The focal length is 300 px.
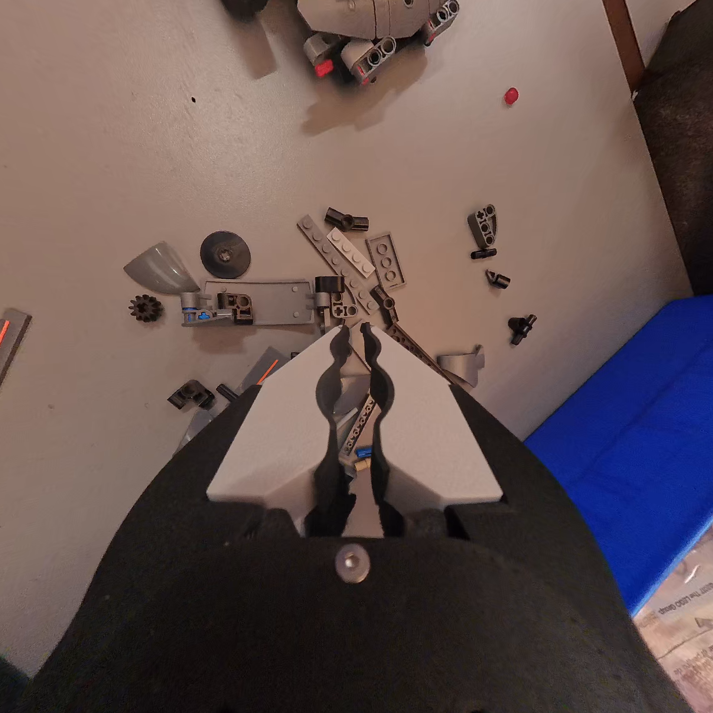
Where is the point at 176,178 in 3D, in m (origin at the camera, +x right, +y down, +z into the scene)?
(-0.089, -0.088, 0.147)

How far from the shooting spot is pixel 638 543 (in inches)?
4.89

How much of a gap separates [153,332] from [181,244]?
4.7cm

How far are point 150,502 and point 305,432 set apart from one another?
35 mm

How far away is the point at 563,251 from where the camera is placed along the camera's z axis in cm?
21.2

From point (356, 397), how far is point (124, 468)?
0.13m

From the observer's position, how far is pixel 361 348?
177 millimetres

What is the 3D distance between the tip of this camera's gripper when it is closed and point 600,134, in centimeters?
22.9

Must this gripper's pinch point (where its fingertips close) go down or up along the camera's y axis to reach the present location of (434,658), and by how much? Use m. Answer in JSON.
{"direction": "down", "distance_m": 0.055}

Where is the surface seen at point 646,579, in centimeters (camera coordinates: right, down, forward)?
(11.0, 8.5, 11.3)

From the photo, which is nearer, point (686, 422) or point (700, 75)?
point (686, 422)

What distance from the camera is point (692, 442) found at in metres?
0.14

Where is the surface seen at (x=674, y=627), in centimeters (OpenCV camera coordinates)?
(12.7, 10.9, 12.0)

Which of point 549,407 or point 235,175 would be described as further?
point 549,407

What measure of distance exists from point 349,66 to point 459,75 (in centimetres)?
7.8

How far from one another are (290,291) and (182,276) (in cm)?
5.3

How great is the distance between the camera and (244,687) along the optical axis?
38 mm

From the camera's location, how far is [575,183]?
0.21 meters

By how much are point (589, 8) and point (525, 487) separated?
315 mm

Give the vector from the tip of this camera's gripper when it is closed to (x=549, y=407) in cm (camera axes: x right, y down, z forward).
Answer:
(14.3, 5.3, 6.9)

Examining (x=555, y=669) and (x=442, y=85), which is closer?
(x=555, y=669)

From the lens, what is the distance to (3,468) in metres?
0.14

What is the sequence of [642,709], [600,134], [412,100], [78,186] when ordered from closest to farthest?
[642,709]
[78,186]
[412,100]
[600,134]

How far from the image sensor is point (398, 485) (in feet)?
0.23

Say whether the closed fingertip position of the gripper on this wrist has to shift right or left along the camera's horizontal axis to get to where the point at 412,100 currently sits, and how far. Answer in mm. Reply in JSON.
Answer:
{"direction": "right", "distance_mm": 32}

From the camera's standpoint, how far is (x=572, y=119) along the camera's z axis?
8.01 inches

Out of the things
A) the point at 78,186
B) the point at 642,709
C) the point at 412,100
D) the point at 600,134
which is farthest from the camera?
the point at 600,134
